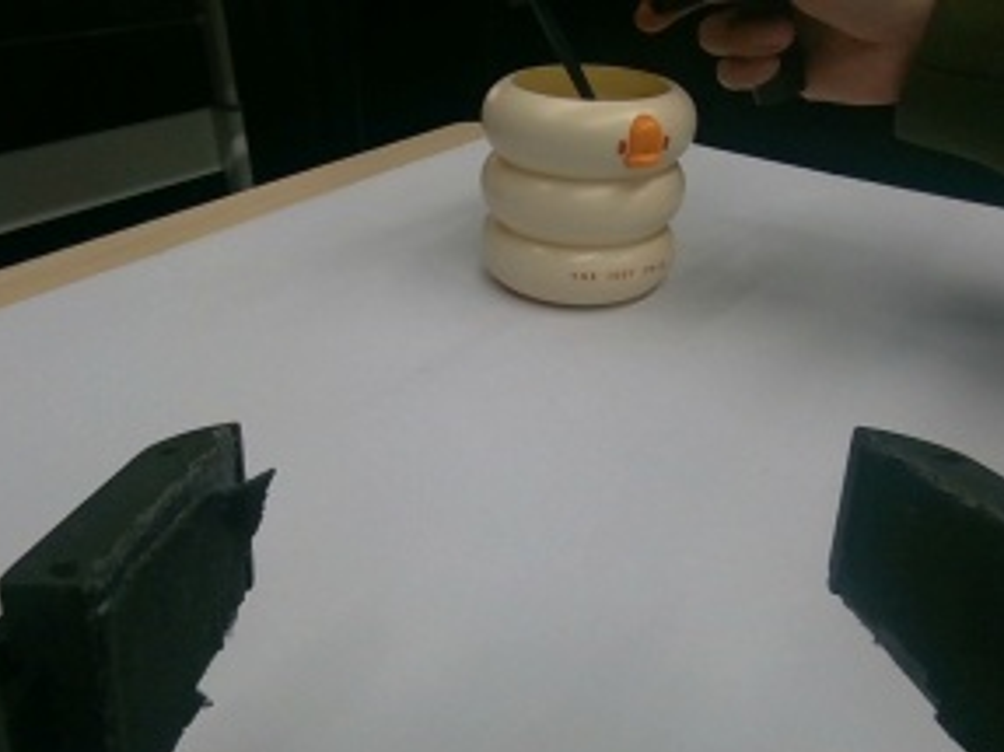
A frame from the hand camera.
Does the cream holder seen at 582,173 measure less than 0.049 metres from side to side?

no

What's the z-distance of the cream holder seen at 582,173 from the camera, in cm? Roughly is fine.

34

